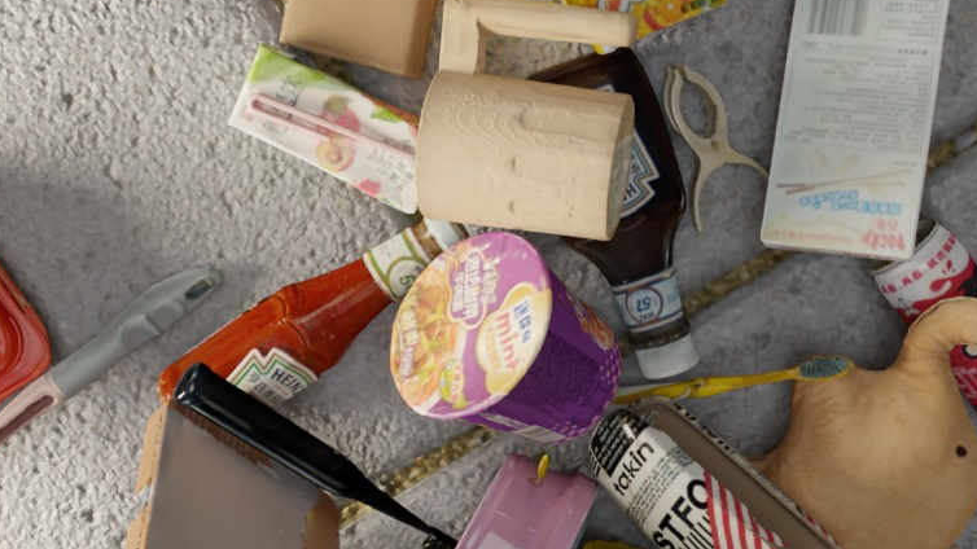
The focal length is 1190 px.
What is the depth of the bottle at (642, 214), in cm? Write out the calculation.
Opposite edges: (590, 53), (661, 379)
Physical size ≈ 19.9 cm
Size in the image = sqrt((661 - 590)^2 + (379 - 53)^2) = 334 px
Depth = focal length * physical size / size in the image = 1190 * 19.9 / 334 = 70.9 cm
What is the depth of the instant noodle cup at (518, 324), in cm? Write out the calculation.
Opposite edges: (389, 349), (618, 349)
Physical size ≈ 13.2 cm
Size in the image = 618 - 389 = 229 px
Depth = focal length * physical size / size in the image = 1190 * 13.2 / 229 = 68.6 cm
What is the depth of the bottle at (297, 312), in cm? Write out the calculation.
Opposite edges: (168, 400), (427, 220)
Physical size ≈ 18.9 cm
Size in the image = sqrt((427 - 168)^2 + (400 - 220)^2) = 315 px
Depth = focal length * physical size / size in the image = 1190 * 18.9 / 315 = 71.4 cm
